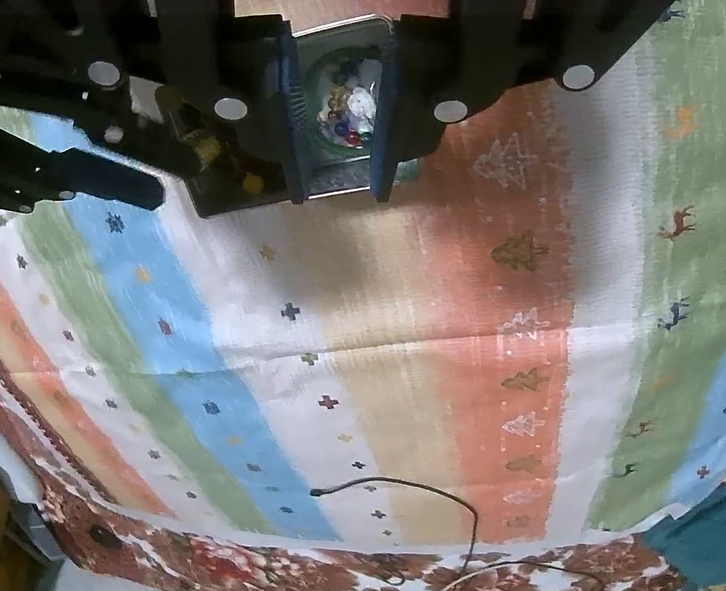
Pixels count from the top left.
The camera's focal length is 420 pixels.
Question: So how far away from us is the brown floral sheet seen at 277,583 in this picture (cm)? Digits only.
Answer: 72.5

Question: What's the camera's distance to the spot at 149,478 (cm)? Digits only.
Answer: 61.2

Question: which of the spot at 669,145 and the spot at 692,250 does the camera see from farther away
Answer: spot at 692,250

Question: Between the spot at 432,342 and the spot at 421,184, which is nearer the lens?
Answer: spot at 421,184

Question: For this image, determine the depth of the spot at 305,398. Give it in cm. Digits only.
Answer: 41.5

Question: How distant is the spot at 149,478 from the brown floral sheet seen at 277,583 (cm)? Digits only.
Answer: 36.7

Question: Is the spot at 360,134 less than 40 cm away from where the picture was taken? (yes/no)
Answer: Yes.

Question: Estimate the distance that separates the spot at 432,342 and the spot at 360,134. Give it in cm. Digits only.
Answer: 18.2

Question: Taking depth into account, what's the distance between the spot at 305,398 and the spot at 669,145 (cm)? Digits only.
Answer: 39.5

